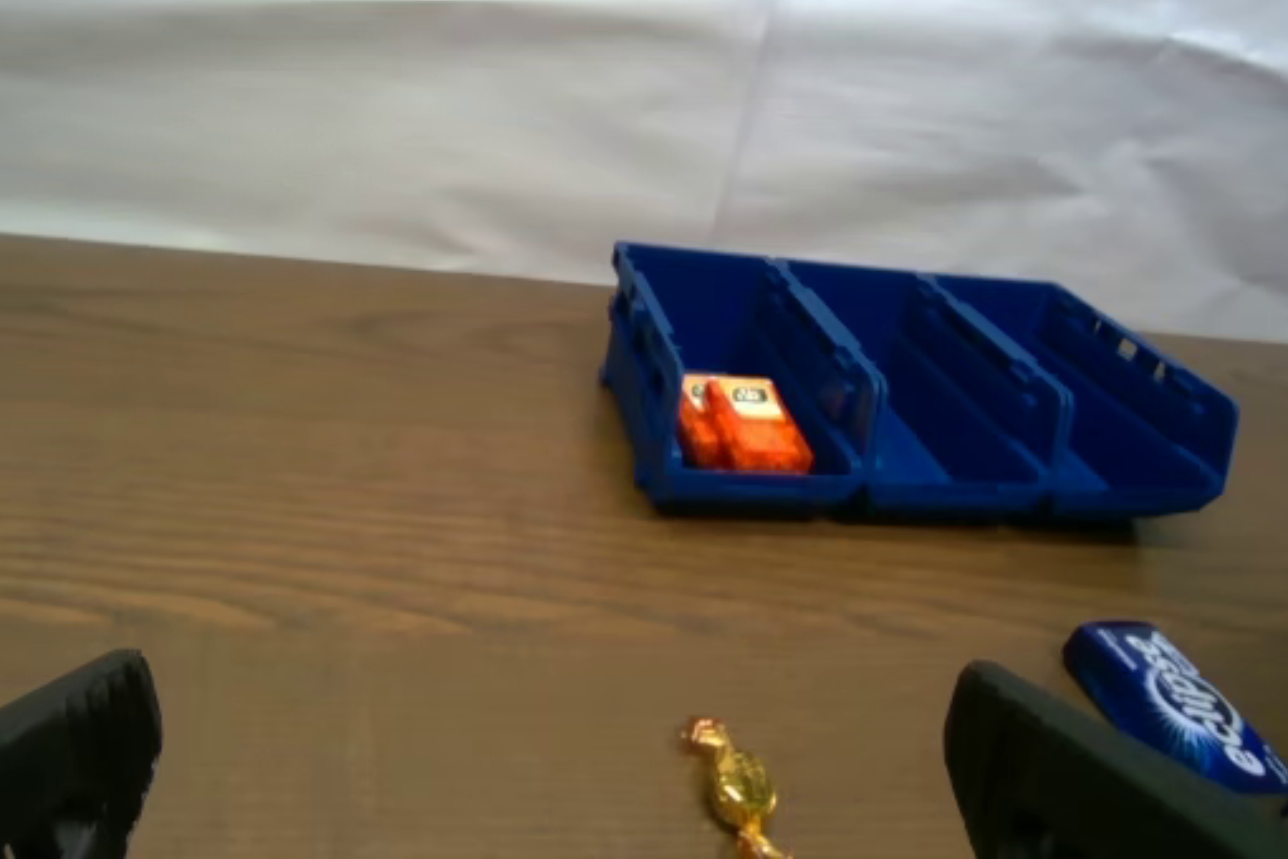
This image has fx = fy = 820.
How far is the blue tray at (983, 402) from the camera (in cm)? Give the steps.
Real size ≈ 30.8 cm
Opposite edges: (606, 372), (1234, 433)
Size in the image = sqrt((1234 - 606)^2 + (433 - 372)^2) = 631 px
Distance from the camera = focal length * real size / size in the image = 820 * 30.8 / 631 = 40.0 cm
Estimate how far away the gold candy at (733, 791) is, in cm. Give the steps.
Real size ≈ 2.1 cm
Opposite edges: (710, 801), (769, 777)
Size in the image = sqrt((769 - 710)^2 + (801 - 777)^2) = 64 px
Distance from the camera = focal length * real size / size in the image = 820 * 2.1 / 64 = 26.9 cm
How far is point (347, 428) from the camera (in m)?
0.42
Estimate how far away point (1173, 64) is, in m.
0.55
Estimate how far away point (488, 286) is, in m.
0.59
